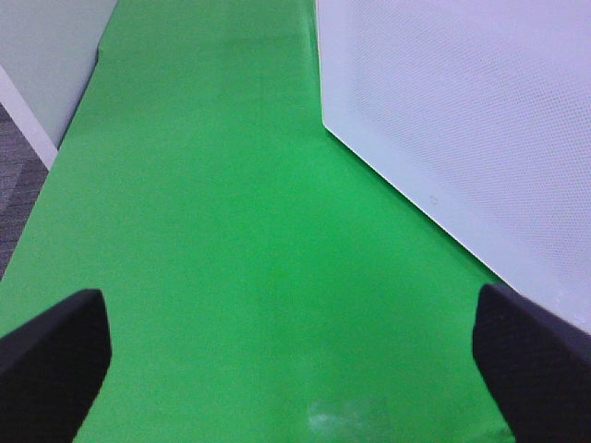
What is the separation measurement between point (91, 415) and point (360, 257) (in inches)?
10.31

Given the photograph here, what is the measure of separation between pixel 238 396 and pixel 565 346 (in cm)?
31.6

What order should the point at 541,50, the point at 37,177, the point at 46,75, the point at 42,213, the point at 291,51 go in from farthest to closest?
the point at 37,177 → the point at 291,51 → the point at 46,75 → the point at 42,213 → the point at 541,50

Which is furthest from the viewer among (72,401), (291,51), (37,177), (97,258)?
(37,177)

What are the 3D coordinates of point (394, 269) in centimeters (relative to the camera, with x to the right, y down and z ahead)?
(9.4, 6.4, 42.3)

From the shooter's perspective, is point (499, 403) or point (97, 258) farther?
point (97, 258)

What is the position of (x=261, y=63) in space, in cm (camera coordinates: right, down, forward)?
(-4.8, -20.6, 68.2)

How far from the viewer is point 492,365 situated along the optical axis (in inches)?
4.45

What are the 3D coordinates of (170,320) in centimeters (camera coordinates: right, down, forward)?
(-11.1, 10.8, 41.3)

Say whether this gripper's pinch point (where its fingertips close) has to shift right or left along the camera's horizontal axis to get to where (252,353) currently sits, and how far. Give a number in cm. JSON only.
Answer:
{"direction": "left", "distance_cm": 3.5}

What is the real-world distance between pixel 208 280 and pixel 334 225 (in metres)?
0.137

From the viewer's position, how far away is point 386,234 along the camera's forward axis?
0.452 meters

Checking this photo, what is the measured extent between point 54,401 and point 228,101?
563 millimetres

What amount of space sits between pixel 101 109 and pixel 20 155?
1.406 m

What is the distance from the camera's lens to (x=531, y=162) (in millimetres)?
311

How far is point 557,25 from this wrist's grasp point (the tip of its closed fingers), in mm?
231

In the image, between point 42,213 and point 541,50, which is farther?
point 42,213

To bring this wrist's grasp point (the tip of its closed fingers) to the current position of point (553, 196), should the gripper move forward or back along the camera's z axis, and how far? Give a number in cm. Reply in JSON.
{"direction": "forward", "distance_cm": 18.7}

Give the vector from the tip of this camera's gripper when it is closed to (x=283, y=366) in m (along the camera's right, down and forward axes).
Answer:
(-0.008, 0.103, 0.252)

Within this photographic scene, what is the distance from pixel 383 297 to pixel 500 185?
0.448ft

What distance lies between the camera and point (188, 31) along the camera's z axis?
0.765m

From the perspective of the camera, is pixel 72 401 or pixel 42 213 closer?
pixel 72 401

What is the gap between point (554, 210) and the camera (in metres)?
0.313

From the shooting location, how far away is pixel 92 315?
111 millimetres

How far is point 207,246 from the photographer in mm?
464

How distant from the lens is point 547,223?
0.324m

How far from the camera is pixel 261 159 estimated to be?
54.3 cm
